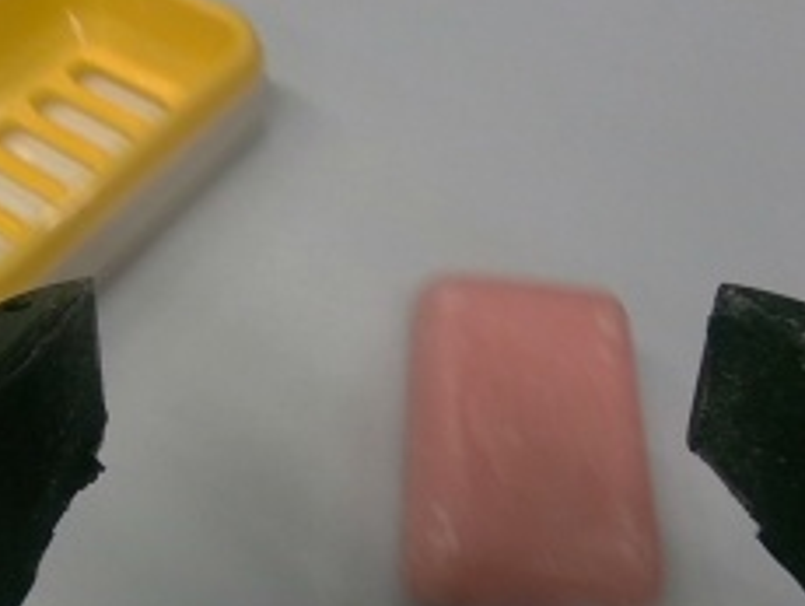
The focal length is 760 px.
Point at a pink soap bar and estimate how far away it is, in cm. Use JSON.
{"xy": [533, 439], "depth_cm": 16.3}
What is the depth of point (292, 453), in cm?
19.2
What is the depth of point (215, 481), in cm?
18.8
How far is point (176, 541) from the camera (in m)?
0.179
